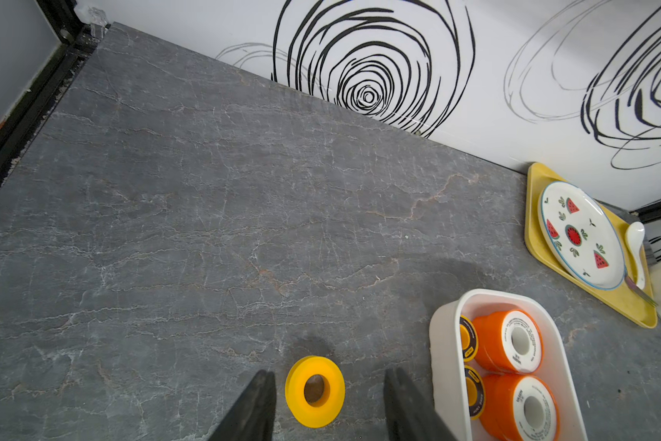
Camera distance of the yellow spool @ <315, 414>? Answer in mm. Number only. 247
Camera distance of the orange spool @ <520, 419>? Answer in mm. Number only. 285
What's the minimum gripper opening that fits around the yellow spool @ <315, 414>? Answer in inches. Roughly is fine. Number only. 2
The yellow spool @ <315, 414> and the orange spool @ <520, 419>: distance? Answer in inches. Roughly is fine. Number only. 9
